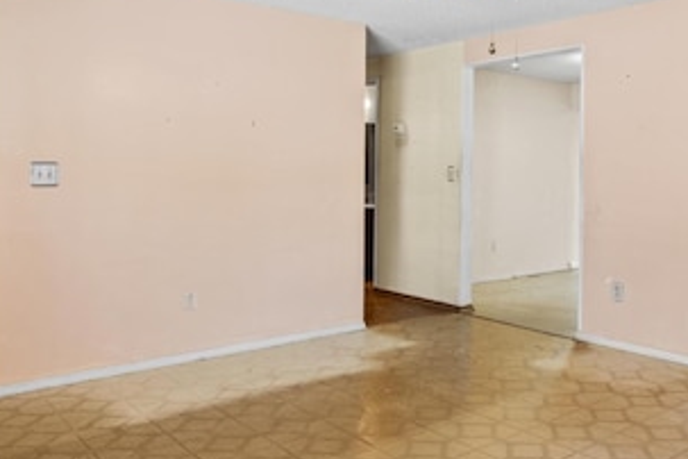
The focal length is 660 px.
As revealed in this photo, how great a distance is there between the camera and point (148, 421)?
11.5 ft

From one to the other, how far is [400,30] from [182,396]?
3230 mm

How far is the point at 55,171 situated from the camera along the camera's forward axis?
414 cm

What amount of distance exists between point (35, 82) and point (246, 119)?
1275 mm

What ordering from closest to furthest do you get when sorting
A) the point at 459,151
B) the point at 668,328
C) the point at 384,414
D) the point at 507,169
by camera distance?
the point at 384,414
the point at 668,328
the point at 459,151
the point at 507,169

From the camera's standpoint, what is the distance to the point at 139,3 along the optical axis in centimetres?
433

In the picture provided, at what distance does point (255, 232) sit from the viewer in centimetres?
486

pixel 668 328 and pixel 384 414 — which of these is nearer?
pixel 384 414

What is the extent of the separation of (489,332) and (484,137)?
2.69 meters

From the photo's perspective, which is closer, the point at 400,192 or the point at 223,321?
the point at 223,321

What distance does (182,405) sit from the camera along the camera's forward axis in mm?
3731

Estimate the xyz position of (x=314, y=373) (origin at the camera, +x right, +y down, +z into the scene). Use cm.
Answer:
(-15, 88, 420)

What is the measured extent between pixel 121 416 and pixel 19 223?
1282 millimetres

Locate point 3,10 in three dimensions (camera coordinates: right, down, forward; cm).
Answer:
(-183, -122, 395)

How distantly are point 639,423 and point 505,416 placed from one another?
662mm

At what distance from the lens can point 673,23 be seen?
4024 millimetres

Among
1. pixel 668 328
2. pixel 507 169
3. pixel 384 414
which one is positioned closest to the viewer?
pixel 384 414

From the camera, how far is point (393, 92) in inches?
254

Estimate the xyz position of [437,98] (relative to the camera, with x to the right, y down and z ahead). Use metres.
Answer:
(0.88, -1.20, 5.95)

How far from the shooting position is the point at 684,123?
4.02 m

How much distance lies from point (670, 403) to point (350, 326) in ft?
8.38

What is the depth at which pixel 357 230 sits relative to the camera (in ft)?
17.4
